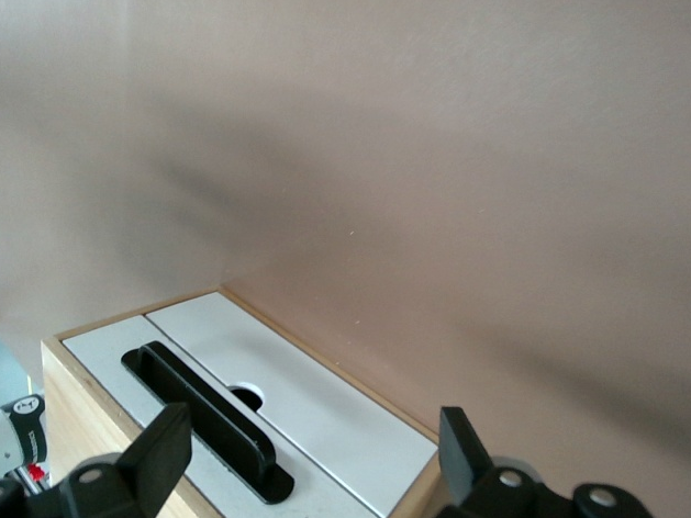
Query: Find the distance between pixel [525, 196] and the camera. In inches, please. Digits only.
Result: 12.5
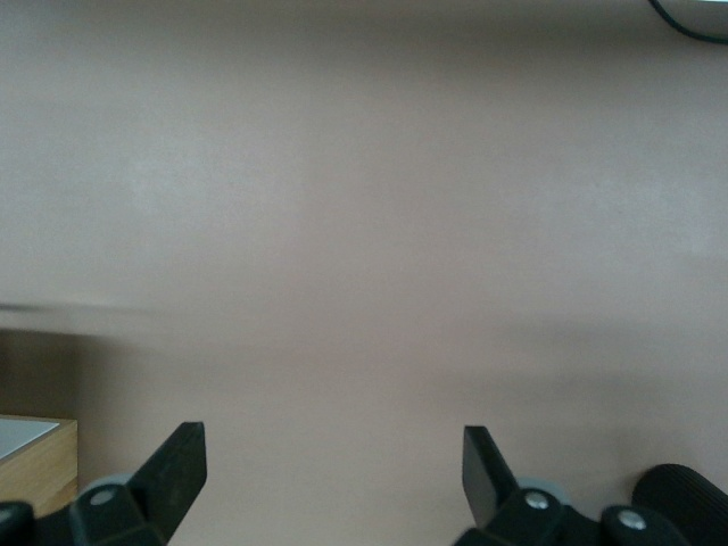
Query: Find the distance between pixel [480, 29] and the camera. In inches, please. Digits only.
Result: 19.9
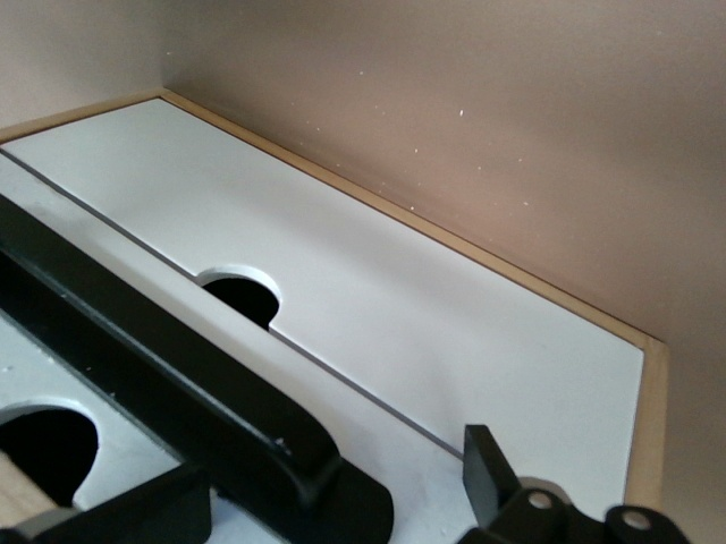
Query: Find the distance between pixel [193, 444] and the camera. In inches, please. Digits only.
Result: 5.1
